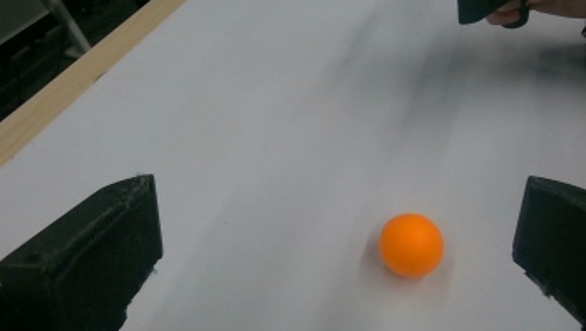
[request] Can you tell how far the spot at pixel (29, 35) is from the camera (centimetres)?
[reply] About 191.6 centimetres
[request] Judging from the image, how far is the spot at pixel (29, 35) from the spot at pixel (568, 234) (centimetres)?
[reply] About 243.1 centimetres
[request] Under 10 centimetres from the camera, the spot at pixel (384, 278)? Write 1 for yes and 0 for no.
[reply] 0
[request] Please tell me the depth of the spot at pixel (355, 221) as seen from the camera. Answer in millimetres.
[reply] About 276 millimetres
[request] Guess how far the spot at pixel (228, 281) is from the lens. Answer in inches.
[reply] About 10.3 inches
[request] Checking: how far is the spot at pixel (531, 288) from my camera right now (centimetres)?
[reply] About 22.6 centimetres
